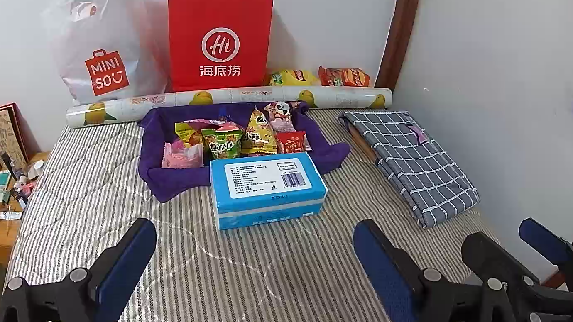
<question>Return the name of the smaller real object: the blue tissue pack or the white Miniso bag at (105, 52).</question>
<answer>blue tissue pack</answer>
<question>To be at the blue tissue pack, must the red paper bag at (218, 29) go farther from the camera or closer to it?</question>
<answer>closer</answer>
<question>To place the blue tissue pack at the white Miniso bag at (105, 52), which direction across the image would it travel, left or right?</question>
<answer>left</answer>
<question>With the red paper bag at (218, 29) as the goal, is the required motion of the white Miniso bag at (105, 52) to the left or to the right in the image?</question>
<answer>right</answer>
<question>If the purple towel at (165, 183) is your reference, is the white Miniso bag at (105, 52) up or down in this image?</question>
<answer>up</answer>
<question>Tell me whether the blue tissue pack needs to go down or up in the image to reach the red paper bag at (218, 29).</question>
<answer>up</answer>
